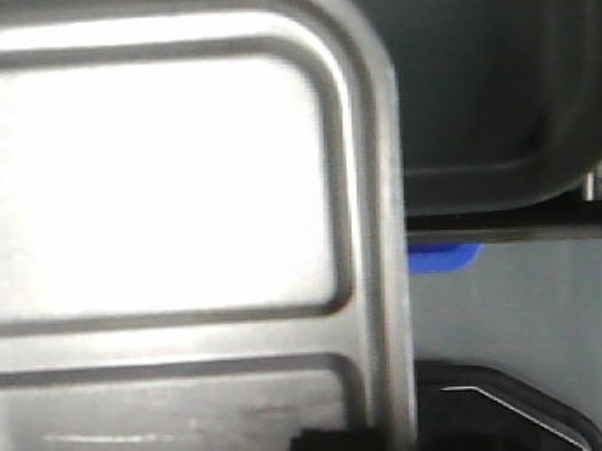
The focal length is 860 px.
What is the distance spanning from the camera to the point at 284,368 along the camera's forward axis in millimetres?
121

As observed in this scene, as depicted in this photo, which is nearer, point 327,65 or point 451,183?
point 327,65

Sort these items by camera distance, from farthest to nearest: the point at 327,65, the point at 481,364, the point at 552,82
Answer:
the point at 481,364, the point at 552,82, the point at 327,65

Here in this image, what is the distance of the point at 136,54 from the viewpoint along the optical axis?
0.390ft

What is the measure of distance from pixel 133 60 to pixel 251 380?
0.046m

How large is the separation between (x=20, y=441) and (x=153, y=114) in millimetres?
52

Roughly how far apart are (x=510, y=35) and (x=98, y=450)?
155 millimetres

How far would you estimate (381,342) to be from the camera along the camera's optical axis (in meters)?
0.118

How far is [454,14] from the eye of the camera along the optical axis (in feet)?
0.755

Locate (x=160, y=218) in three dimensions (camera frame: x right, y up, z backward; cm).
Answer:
(-1.9, 0.1, -12.0)

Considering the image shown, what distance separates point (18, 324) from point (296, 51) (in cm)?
5.4

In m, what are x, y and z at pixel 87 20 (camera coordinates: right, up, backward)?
(-0.028, 0.028, -0.121)

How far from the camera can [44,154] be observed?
120mm

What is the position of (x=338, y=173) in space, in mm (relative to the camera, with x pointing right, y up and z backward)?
(5, 7, -115)

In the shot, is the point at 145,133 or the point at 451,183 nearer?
the point at 145,133

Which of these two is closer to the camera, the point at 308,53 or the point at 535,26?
the point at 308,53

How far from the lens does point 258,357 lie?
0.122 meters

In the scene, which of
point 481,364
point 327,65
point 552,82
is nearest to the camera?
point 327,65

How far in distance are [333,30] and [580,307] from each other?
0.897 m

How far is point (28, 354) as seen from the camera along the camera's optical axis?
12.6 centimetres

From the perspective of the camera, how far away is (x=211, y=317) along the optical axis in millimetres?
121

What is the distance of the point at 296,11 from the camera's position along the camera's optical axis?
11.7 cm

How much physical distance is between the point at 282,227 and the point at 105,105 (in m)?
0.028
